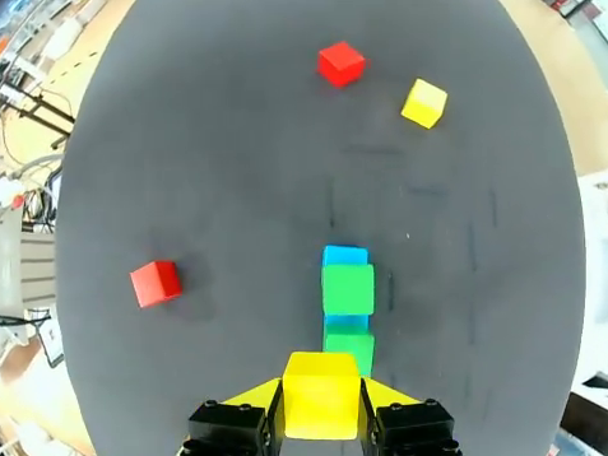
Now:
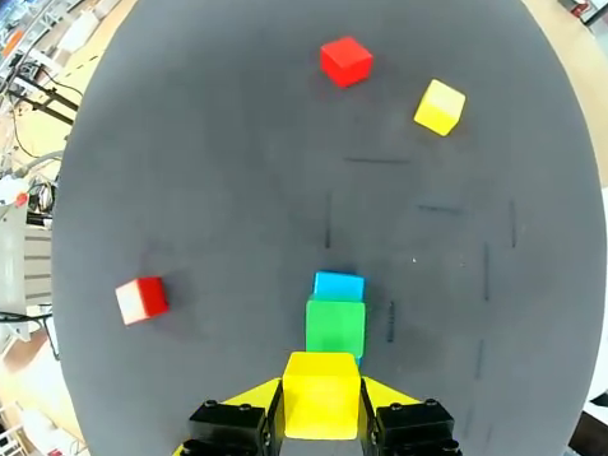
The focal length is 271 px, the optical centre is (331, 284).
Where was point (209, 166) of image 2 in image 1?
[218, 158]
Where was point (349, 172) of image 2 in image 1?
[347, 162]
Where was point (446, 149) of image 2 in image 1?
[432, 140]
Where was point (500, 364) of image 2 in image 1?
[491, 333]
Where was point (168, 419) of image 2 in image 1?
[179, 405]
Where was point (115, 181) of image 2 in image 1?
[122, 175]
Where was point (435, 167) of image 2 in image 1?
[422, 156]
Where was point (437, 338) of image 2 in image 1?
[432, 308]
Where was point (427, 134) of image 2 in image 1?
[414, 127]
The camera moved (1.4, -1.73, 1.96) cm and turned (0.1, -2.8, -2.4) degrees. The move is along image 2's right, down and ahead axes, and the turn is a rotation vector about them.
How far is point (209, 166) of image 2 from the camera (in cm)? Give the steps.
Match in image 1: (218, 158)
Lens distortion: too large to triangulate
Depth by eye ≈ 18.5 cm
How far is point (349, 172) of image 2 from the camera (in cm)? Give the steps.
Match in image 1: (347, 162)
Lens distortion: too large to triangulate
Depth by eye ≈ 18.7 cm
